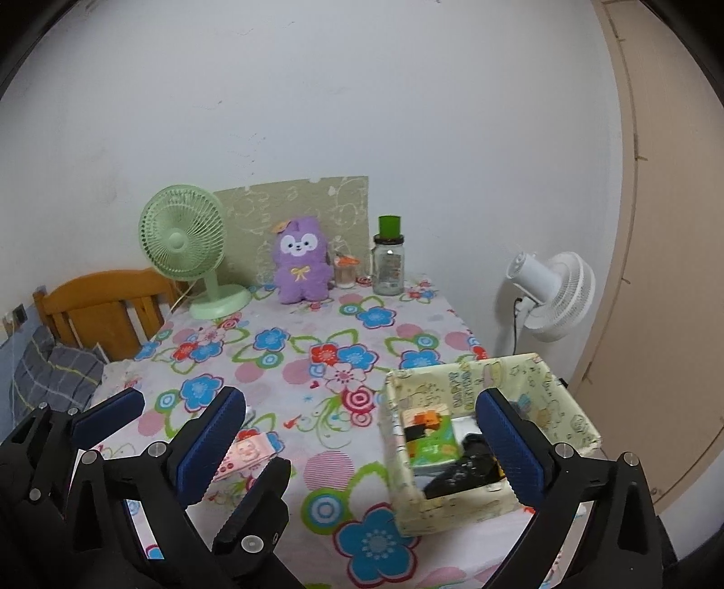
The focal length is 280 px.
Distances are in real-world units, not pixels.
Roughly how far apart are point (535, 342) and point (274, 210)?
1.080 metres

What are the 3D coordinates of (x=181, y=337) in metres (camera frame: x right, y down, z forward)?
(-0.393, 0.060, 0.523)

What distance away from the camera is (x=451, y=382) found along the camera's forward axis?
0.289 m

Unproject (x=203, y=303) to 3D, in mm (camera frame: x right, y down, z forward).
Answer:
(-391, -17, 620)

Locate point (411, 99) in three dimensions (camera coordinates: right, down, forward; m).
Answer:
(0.134, -0.547, 0.564)

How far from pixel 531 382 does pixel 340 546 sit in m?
0.281

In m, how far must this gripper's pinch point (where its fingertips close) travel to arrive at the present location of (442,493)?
0.165

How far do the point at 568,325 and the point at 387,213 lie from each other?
578 millimetres

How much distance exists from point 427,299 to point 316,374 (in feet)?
1.108

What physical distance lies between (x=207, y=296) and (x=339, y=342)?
40.7 centimetres

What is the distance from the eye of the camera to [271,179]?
0.635 metres

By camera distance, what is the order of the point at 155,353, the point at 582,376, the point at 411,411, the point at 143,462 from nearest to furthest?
1. the point at 143,462
2. the point at 411,411
3. the point at 155,353
4. the point at 582,376

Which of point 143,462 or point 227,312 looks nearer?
point 143,462

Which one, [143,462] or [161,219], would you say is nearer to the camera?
[143,462]

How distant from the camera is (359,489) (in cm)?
25.4

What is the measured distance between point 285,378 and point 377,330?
0.202 m

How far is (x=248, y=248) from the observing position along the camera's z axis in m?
0.712

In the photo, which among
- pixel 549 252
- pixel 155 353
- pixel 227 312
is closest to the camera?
pixel 155 353

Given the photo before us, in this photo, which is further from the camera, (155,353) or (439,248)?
(439,248)

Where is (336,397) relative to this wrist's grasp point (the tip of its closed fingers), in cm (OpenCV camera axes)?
(-3.4, 8.6, 25.1)

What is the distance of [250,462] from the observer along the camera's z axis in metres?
0.274

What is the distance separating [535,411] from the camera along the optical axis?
0.268 metres

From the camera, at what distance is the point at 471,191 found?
2.284ft

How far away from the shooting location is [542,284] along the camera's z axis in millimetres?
650

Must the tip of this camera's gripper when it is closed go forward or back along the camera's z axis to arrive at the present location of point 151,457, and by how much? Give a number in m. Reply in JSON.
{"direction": "back", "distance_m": 0.072}

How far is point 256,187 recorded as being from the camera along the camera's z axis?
2.096 feet

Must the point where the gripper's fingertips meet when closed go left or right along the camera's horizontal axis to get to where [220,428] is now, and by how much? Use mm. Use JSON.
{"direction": "left", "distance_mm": 50}
